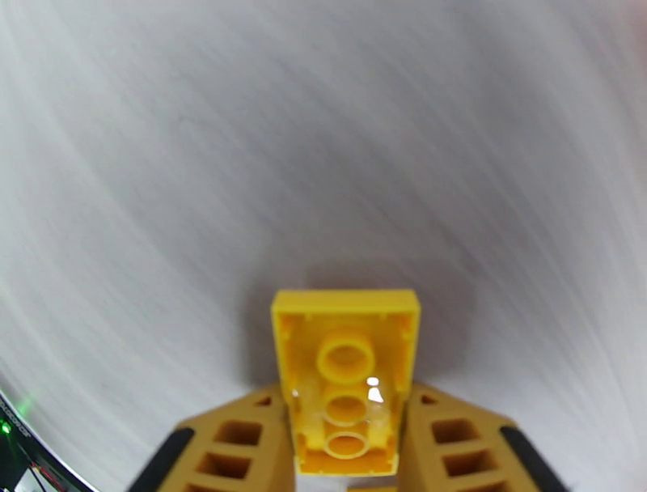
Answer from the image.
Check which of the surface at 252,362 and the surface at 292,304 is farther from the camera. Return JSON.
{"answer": "surface at 252,362"}

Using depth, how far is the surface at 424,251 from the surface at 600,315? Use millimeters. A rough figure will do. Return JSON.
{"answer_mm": 81}

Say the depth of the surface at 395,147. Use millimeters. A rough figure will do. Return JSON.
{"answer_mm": 79}

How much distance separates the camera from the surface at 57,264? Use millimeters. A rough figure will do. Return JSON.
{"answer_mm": 86}

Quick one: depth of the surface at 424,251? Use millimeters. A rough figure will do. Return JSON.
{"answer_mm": 86}

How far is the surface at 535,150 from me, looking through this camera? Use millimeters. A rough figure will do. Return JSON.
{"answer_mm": 79}

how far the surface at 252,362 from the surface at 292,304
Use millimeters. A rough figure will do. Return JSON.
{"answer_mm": 35}

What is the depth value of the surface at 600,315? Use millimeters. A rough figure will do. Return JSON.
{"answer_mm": 94}

